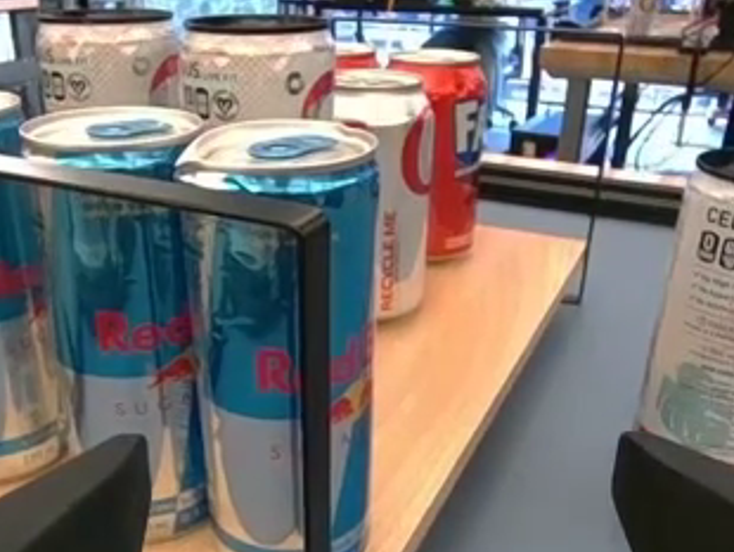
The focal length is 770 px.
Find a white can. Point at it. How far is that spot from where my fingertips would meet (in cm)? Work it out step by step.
Where the fingertips would meet: at (381, 470), depth ≈ 11.0 cm
White can: at (380, 93), depth ≈ 36.7 cm
Forward = object depth − fingertip depth = 36.7 − 11.0 = 25.7 cm
Right of the fingertips ≈ 2.3 cm
Down from the fingertips ≈ -13.5 cm
Total distance = √(forward² + right² + down²) = √(25.7² + 2.3² + (-13.5)²) = 29.1 cm
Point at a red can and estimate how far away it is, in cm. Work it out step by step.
Pixel: (448, 67)
Edges: (433, 49), (471, 242)
Size in pixels = √((471 − 433)² + (242 − 49)²) = 197 px
Physical size ≈ 11.9 cm
Depth = focal length × physical size / size in pixels = 770 × 11.9 / 197 = 46.5 cm
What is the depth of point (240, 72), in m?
0.259
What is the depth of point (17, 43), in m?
4.192
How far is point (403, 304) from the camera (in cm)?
40.9
